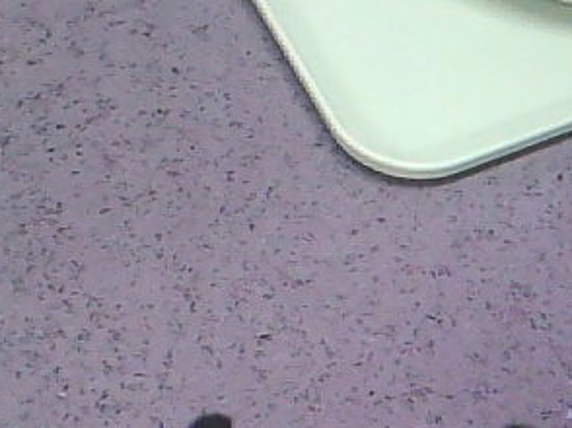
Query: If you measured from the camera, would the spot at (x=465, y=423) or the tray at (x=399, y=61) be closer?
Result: spot at (x=465, y=423)
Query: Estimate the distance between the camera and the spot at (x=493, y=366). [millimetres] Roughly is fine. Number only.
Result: 301
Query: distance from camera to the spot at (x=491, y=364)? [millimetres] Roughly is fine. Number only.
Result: 301
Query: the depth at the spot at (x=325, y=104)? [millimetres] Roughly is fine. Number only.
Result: 353
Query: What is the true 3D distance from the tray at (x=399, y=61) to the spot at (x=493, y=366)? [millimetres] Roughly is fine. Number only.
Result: 134
